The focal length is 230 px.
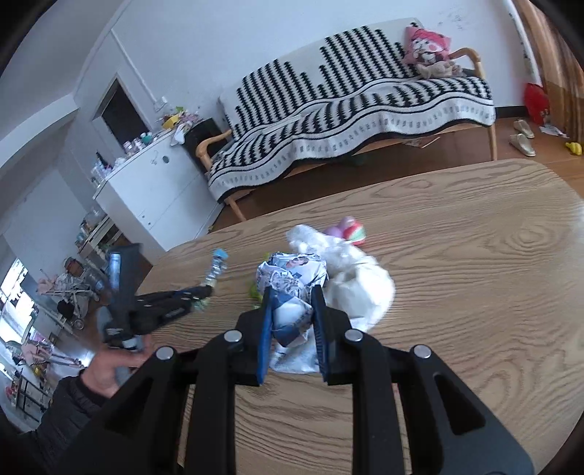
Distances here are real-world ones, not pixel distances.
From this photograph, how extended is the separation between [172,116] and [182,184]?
0.689m

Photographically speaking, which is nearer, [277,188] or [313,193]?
[313,193]

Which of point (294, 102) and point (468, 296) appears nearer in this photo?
point (468, 296)

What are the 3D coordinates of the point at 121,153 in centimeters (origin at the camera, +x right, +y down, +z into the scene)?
(-231.9, -116.3, 219.5)

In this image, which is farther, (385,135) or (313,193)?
(313,193)

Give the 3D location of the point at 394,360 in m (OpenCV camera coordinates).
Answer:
(0.037, 0.044, 0.067)

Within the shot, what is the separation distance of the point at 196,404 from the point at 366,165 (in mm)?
1574

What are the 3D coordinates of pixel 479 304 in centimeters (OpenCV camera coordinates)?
(20.6, 7.1, 17.5)

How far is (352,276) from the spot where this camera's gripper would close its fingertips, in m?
0.119

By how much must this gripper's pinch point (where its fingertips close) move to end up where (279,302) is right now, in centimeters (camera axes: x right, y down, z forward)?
(-0.8, -0.5, -1.9)

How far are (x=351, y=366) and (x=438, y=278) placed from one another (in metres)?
0.225

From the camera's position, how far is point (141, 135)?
131.5 cm

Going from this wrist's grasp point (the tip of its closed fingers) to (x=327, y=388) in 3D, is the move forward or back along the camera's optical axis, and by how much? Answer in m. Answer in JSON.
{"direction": "forward", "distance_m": 0.071}

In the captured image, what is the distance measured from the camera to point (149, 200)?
1.311 m

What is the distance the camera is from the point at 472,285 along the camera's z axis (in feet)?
0.638

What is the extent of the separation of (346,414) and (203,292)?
25.4 cm

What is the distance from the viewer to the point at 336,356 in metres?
0.070

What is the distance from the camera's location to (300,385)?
0.216 m

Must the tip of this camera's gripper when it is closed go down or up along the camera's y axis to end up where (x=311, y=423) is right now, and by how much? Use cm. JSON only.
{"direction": "down", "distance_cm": 15.6}

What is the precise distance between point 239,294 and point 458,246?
355mm

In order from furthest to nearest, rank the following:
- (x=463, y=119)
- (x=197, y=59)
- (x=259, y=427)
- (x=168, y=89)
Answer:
(x=168, y=89) > (x=197, y=59) > (x=463, y=119) > (x=259, y=427)

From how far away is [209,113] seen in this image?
1.654 meters

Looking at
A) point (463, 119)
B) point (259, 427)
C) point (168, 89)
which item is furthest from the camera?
point (168, 89)

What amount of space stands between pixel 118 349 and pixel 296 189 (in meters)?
1.539

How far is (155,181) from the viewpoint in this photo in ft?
4.489

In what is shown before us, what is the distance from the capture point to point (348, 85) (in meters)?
1.151

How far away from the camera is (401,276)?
0.847 feet
